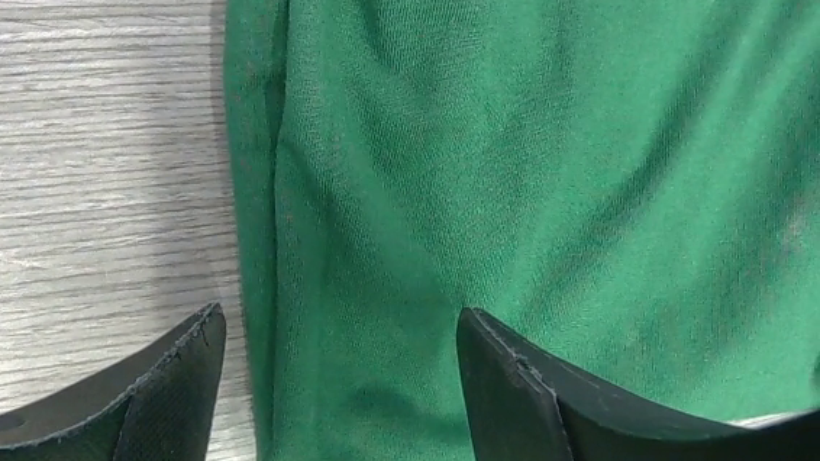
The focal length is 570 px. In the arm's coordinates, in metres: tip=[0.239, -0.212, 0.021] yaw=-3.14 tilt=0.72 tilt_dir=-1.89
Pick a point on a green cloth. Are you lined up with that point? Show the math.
Green cloth: pixel (528, 109)
Going straight down, the gripper lands at: (342, 316)
Error right in the image ~ 0.050 m
Error up in the image ~ 0.054 m
Image right, in the arm's axes = (cos(yaw), sin(yaw)) = (cos(-3.14), sin(-3.14)) = (-1.000, -0.002)
Image up, in the arm's axes = (-sin(yaw), cos(yaw)) = (0.002, -1.000)
Move = error right * image right + error up * image up = 0.050 * (-1.000, -0.002) + 0.054 * (0.002, -1.000) = (-0.050, -0.054) m
New position = tip + move = (0.239, -0.212) + (-0.050, -0.054) = (0.189, -0.266) m
Length of the move = sqrt((-0.050)**2 + (-0.054)**2) = 0.074 m
Lined up (within 0.02 m)? 0.074 >= 0.02, so no
